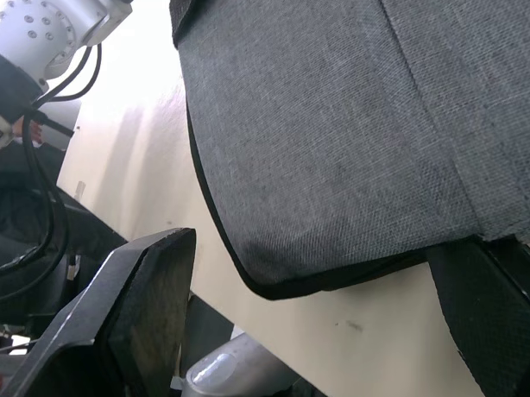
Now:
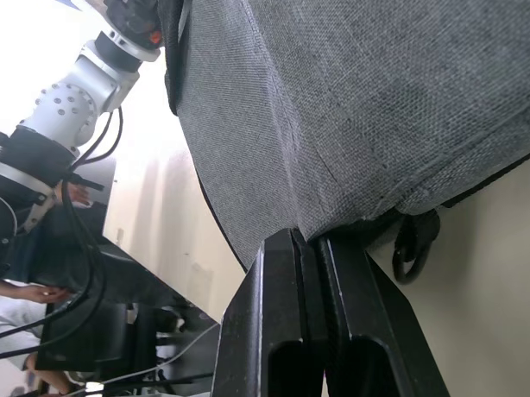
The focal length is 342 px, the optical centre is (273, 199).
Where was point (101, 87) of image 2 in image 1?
[85, 14]
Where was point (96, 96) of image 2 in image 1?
[77, 23]
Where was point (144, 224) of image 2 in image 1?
[115, 182]
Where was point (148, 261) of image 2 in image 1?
[117, 223]
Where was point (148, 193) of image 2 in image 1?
[124, 148]
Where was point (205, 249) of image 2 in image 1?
[197, 222]
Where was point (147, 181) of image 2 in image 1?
[122, 134]
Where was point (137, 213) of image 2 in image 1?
[106, 168]
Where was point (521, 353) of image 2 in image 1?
out of view
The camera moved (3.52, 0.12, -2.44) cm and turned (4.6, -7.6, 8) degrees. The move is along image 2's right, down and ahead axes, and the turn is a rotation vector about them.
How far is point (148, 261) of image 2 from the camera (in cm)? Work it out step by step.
In image 1: (117, 223)
Lens distortion: small
With the camera's turn undone = (117, 223) rotated by (-4.6, 7.6, -8) degrees = (174, 267)
Parallax in x = 174 - 148 = 26 px
Pixels from centre = 174 - 273 = -99 px
Depth = (focal length * move right - pixels from centre * move ahead) / parallax = (342 * 3.52 - (-99) * (-2.44)) / 26 = (1203.84 - 241.56) / 26 = 962.28 / 26 = 37.0 cm
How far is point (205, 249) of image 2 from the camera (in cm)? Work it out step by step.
In image 1: (197, 222)
Lens distortion: small
With the camera's turn undone = (197, 222) rotated by (-4.6, 7.6, -8) degrees = (249, 256)
Parallax in x = 249 - 205 = 44 px
Pixels from centre = 249 - 273 = -24 px
Depth = (focal length * move right - pixels from centre * move ahead) / parallax = (342 * 3.52 - (-24) * (-2.44)) / 44 = (1203.84 - 58.56) / 44 = 1145.28 / 44 = 26.0 cm
